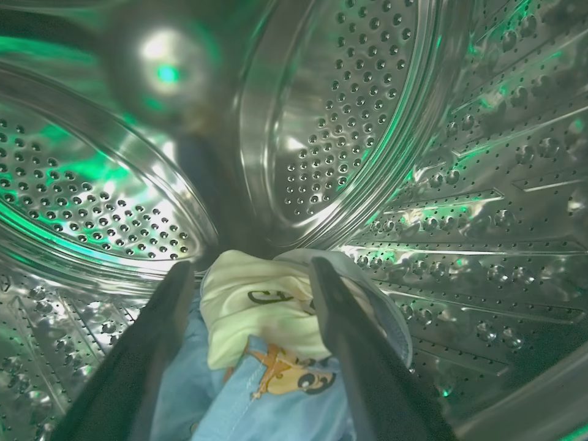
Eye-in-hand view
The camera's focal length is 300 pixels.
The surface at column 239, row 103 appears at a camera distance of 251 mm.
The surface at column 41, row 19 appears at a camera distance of 162 mm.
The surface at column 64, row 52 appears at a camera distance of 183 mm.
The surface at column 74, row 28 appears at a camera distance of 174 mm.
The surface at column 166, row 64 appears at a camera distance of 212 mm.
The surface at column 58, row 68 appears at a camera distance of 190 mm.
